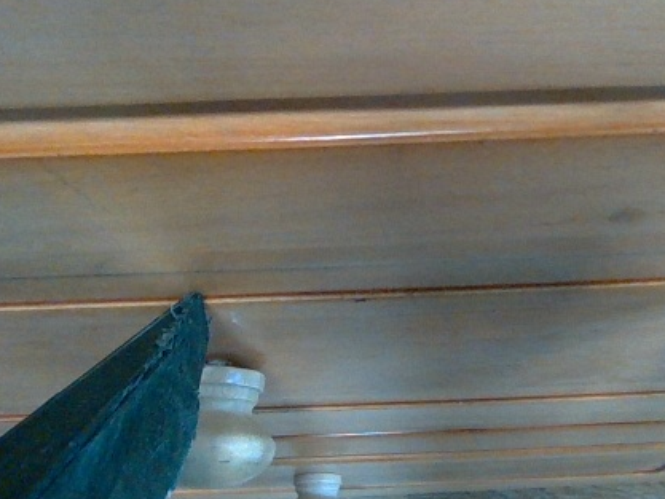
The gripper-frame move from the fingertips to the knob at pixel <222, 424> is 4.0 centimetres left, 2.7 centimetres down and 0.2 centimetres back.
